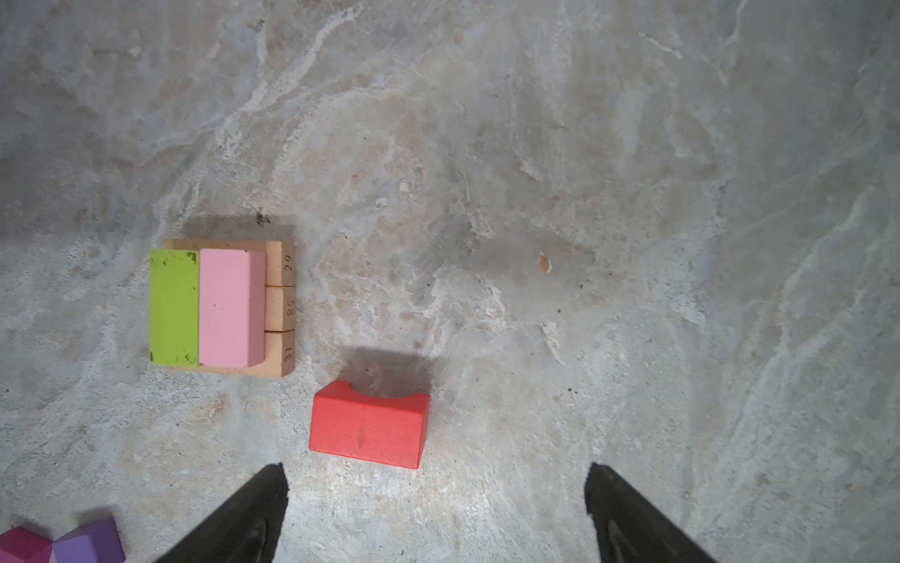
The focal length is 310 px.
Input: A scan reads the image's pixels row by row starting from the bottom. Which does it reach first, the red arch or the pink block located at <226, 308>?
Output: the red arch
Input: If the arm on the image's left takes whichever of the two is further left, which does it take, the pink block located at <226, 308> or the red arch?
Output: the pink block
Input: Splitting the picture with one vertical line so the red arch and the pink block located at <226, 308> land on different sides, which side gets the pink block located at <226, 308>: left or right?
Output: left
Input: Suppose the image is a map with north at the bottom. Is the pink block located at <226, 308> north of the red arch?
Output: no
